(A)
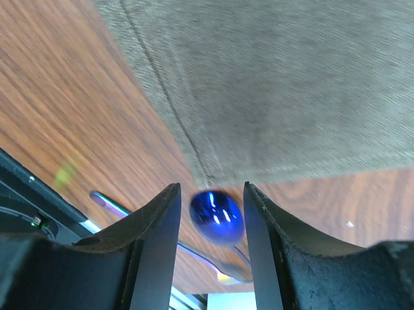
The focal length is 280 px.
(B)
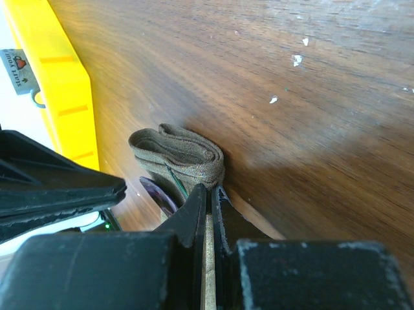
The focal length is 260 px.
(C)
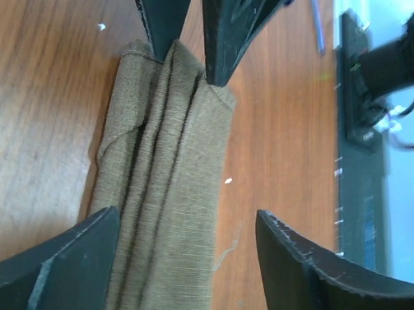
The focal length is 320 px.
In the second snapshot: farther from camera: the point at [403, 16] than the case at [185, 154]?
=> no
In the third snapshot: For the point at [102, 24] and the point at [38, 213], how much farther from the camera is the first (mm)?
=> 47
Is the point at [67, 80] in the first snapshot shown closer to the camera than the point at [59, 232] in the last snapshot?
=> yes
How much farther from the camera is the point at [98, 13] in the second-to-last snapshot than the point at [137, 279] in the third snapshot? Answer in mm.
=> 74
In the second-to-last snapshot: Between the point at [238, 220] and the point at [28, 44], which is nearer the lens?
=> point at [238, 220]
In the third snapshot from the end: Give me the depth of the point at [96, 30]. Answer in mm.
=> 118
